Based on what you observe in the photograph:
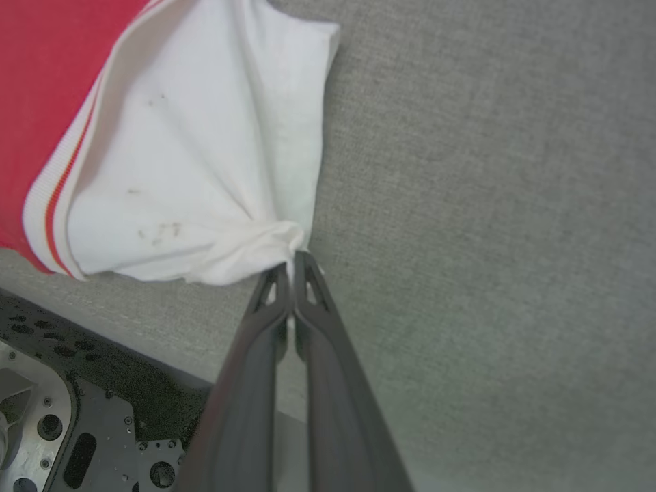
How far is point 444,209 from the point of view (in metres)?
0.13

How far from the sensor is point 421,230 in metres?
0.13

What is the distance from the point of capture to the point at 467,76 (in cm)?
13.1

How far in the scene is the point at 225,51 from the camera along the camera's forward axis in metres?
0.12

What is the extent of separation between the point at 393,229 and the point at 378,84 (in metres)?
0.06

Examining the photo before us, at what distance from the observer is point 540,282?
13.1 cm

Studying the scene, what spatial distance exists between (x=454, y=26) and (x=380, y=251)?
0.298 ft

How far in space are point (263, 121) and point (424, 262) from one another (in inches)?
3.20

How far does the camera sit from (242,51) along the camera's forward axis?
12.2cm

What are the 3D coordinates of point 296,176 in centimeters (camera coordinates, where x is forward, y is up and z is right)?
(13.0, 2.7, -1.2)

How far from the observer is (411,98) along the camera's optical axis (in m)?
0.13

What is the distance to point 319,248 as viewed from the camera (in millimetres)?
129

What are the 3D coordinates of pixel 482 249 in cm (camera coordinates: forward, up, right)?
(13.1, -0.1, 5.7)

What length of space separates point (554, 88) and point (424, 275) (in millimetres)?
87

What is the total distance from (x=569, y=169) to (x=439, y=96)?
0.185ft

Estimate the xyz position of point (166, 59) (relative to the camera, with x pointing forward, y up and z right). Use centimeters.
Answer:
(12.0, 7.2, -6.2)

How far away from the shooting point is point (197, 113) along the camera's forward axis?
120 millimetres

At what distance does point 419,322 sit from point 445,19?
0.382ft
